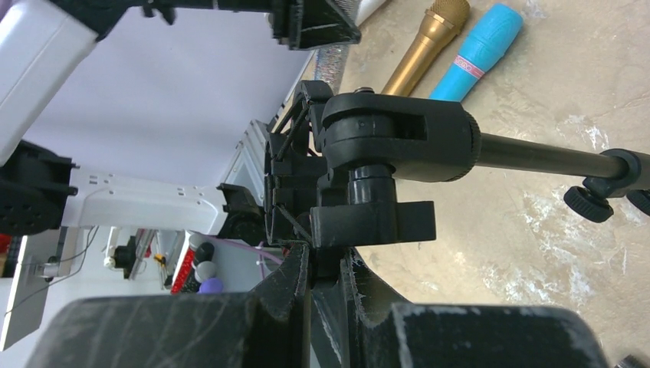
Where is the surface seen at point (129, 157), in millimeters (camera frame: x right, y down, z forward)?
(-454, -70, 742)

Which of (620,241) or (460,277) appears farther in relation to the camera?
(460,277)

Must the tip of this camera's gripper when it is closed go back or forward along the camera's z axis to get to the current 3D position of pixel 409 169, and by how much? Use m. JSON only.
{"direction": "back", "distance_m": 0.031}

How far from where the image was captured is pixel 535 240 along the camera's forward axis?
32.0 centimetres

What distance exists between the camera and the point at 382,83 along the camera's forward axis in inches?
19.82

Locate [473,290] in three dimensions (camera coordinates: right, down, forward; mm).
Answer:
(154, 111, 358)

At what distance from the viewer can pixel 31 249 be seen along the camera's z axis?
100.7cm

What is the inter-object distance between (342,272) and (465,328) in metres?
0.070

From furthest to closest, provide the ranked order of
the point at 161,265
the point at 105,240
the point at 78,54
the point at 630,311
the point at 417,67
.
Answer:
the point at 105,240, the point at 161,265, the point at 417,67, the point at 78,54, the point at 630,311

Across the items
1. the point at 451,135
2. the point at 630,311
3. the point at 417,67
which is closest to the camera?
the point at 451,135

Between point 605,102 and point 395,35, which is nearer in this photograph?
point 605,102

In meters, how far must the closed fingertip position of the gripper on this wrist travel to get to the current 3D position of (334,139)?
0.056

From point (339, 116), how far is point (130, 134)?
742 millimetres

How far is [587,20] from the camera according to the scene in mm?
314

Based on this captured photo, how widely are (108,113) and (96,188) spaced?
0.343m

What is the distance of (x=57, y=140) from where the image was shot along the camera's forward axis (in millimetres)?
658

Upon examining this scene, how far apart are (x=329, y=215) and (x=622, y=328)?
30.1 cm

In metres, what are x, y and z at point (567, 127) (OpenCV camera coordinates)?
(0.225, -0.058, 0.314)

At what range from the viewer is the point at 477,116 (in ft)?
1.259

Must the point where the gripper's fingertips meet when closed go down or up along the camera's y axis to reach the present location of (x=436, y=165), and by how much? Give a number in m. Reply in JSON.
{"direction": "up", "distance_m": 0.034}

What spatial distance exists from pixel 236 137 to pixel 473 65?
23.56 inches

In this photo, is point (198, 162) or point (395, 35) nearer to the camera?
point (395, 35)

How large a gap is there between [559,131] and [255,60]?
0.579 metres

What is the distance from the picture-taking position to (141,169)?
30.55 inches

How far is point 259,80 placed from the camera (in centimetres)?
73.3

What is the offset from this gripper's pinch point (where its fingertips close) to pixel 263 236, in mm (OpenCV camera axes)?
(-110, 53, 402)

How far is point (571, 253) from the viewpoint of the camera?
11.69 inches
